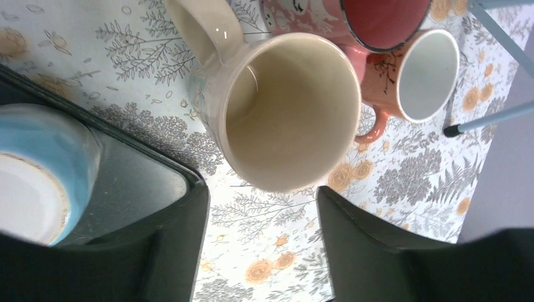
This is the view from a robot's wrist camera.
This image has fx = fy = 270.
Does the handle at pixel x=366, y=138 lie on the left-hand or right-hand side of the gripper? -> right
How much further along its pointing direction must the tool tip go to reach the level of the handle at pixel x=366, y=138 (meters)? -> 0.102
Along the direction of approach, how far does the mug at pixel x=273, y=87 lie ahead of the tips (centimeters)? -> 11.7
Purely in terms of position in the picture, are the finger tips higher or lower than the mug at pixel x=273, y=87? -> Lower
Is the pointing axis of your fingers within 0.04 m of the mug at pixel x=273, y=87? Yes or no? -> Yes
